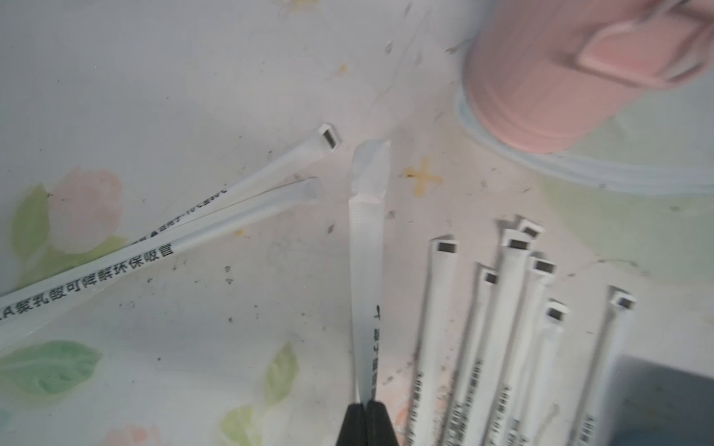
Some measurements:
> How far is the surface at (658, 216) from where the picture was taken? Answer in centimeters. Answer in JSON.
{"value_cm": 17.1}
> Please tell me the depth of the surface at (630, 385) as seen from the camera. Answer in centimeters. Answer in JSON.
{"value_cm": 14.9}
> How far off is the surface at (568, 104) from whoever took this picture? Answer in centimeters. Answer in JSON.
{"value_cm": 13.4}
> Measure how far the surface at (572, 144) and the surface at (398, 312) are from each other. Answer in centimeters. Answer in JSON.
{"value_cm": 14.3}
